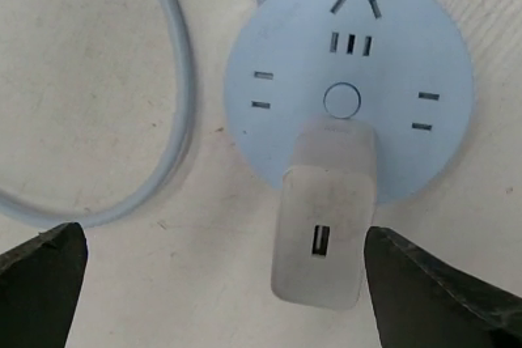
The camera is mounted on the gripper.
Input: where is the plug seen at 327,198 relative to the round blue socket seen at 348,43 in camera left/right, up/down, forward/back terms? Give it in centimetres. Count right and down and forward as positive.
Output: (-1.4, 5.9, -3.2)
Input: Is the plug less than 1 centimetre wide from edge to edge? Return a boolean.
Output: False
